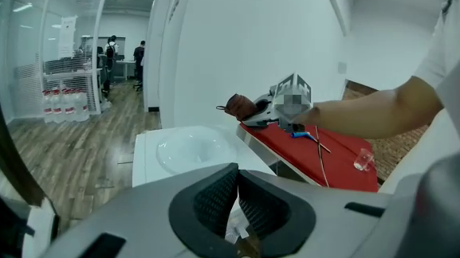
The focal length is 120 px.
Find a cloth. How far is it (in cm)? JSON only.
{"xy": [237, 105], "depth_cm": 33.1}
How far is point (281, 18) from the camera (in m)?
0.589
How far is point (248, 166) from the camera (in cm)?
26.6
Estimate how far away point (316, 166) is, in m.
0.445
